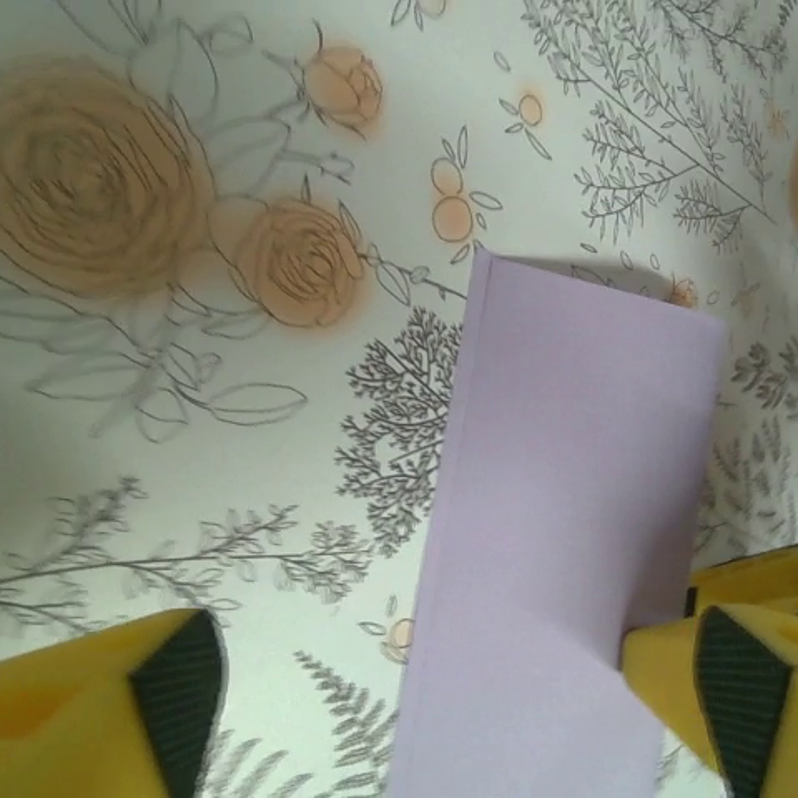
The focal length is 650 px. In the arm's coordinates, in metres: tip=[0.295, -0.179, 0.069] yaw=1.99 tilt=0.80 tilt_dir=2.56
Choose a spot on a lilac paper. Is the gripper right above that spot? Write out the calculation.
Lilac paper: pixel (579, 433)
Going straight down, the gripper lands at: (282, 554)
Gap right in the picture ~ 0.090 m
Gap up in the picture ~ 0.018 m
Picture right, in the arm's axes = (cos(yaw), sin(yaw)) = (cos(1.99), sin(1.99)) = (-0.407, 0.913)
Picture up, in the arm's axes = (-sin(yaw), cos(yaw)) = (-0.913, -0.407)
Move = gap right * picture right + gap up * picture up = 0.090 * (-0.407, 0.913) + 0.018 * (-0.913, -0.407) = (-0.053, 0.075) m
Goal = tip + move = (0.295, -0.179) + (-0.053, 0.075) = (0.242, -0.104) m
Length of the move = sqrt((-0.053)**2 + 0.075**2) = 0.092 m
Lined up (within 0.02 m)? 0.092 >= 0.02, so no
